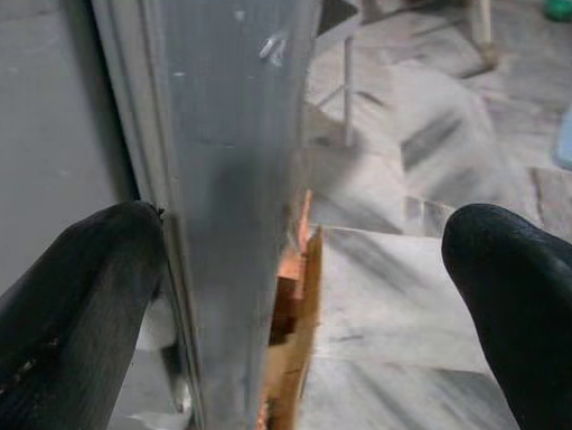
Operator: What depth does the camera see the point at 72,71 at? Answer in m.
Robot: 0.080 meters
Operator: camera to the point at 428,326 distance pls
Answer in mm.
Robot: 924 millimeters
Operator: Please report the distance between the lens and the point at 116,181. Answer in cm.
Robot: 9.6 centimeters
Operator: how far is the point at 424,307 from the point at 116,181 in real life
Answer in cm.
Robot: 93.4 centimeters
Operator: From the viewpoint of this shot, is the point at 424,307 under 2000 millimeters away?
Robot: yes
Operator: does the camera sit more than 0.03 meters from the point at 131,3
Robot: yes
